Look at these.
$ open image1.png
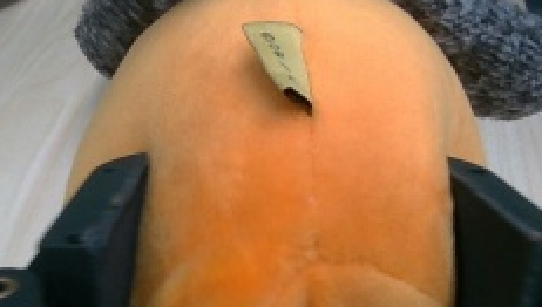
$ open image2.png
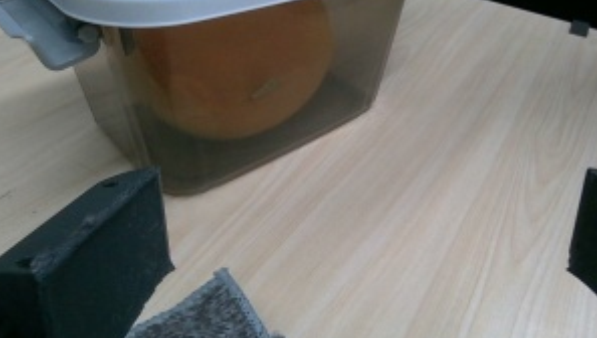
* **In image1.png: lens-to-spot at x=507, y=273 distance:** 3 inches.
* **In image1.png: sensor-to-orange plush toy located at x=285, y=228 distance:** 3 inches.
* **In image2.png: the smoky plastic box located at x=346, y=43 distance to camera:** 11 inches.
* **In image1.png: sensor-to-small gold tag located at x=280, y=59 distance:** 3 inches.
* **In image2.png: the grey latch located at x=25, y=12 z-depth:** 9 inches.
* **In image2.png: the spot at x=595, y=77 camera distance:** 17 inches.
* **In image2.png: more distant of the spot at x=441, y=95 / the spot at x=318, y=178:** The spot at x=441, y=95.
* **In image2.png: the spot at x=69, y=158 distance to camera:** 12 inches.
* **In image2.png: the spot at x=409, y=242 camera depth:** 10 inches.
